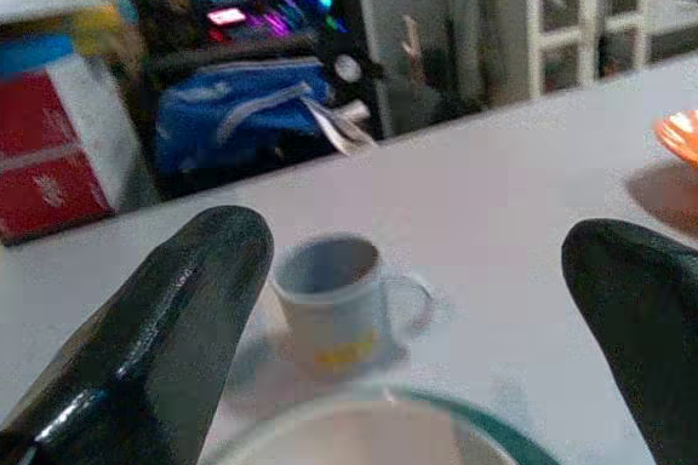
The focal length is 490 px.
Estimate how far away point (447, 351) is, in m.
0.353
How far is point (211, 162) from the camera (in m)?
0.793
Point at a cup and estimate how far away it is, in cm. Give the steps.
Pixel: (343, 332)
Endpoints: (330, 235), (376, 362)
Size in pixels = √((376 - 330)² + (362 - 235)²) = 135 px
Real size ≈ 10.0 cm
Depth = focal length × real size / size in pixels = 490 × 10.0 / 135 = 36.3 cm
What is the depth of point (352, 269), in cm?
37.4
